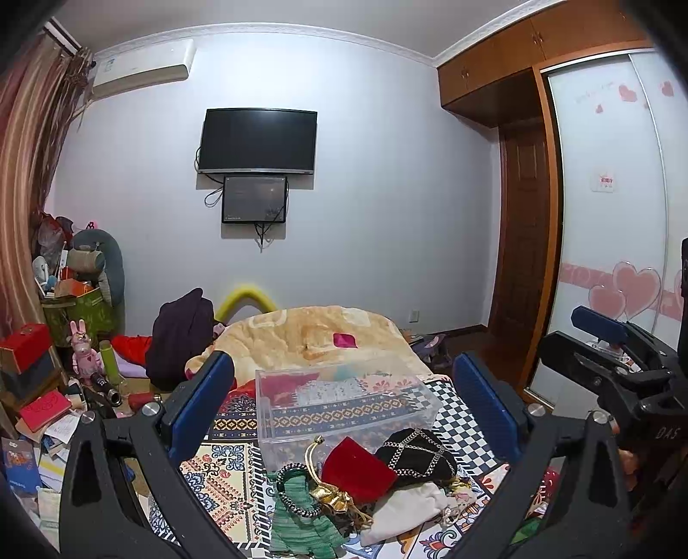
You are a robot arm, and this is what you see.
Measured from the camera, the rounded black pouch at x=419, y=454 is 26.1 centimetres away.
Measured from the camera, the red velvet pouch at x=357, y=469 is 22.7 centimetres away.
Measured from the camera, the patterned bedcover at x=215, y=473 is 25.6 centimetres away.
